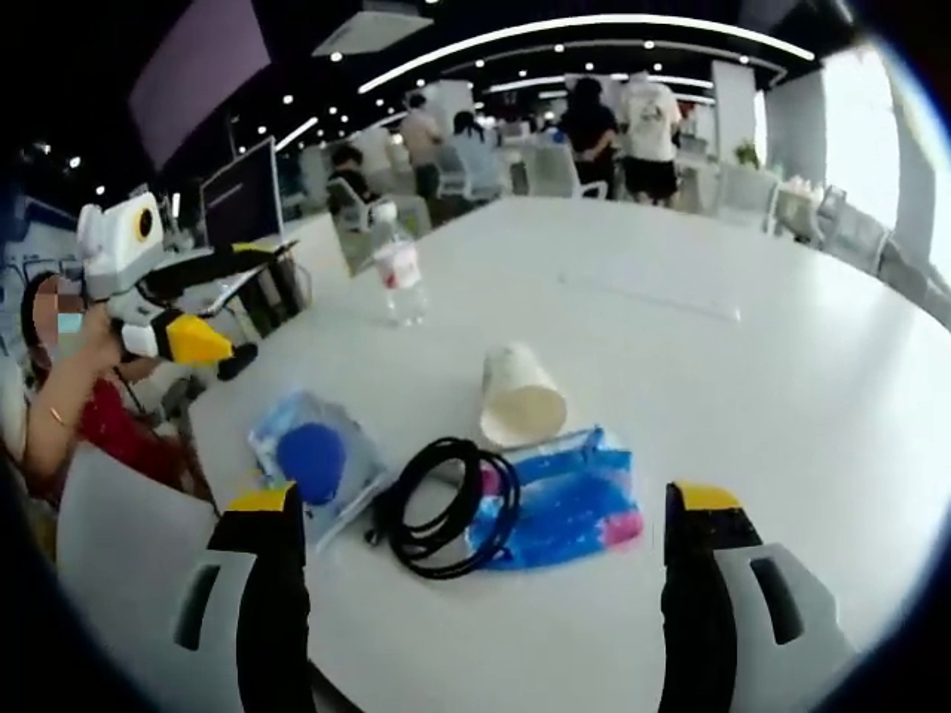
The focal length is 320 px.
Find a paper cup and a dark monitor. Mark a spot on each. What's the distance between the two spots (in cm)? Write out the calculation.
Paper cup: at (523, 404), depth: about 24.1 cm
Dark monitor: at (239, 196), depth: about 49.9 cm
Difference in the image plane: about 70.9 cm
Depth difference = 49.9 - 24.1 = 25.8 cm
Total distance = sqrt(difference in the image plane^2 + depth difference^2) = sqrt(70.9^2 + 25.8^2) = 75.4 cm
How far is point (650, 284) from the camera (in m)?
0.442
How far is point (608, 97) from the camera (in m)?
1.694
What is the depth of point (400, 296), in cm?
42.0
